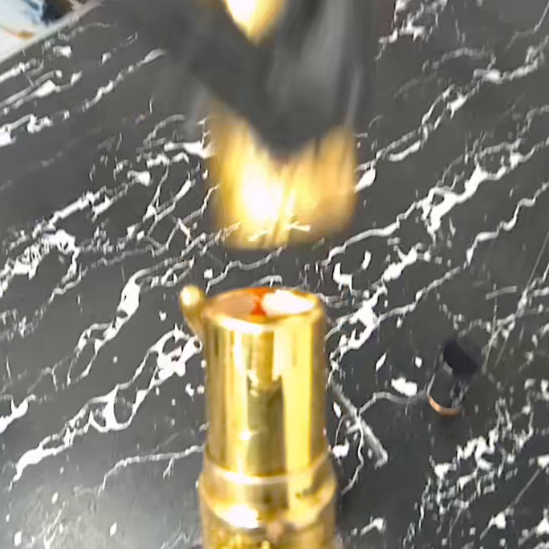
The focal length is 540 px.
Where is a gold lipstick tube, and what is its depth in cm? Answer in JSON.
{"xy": [270, 482], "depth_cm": 6.9}
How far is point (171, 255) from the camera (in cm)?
39.9
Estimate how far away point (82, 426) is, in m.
0.347
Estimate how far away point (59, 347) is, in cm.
37.7
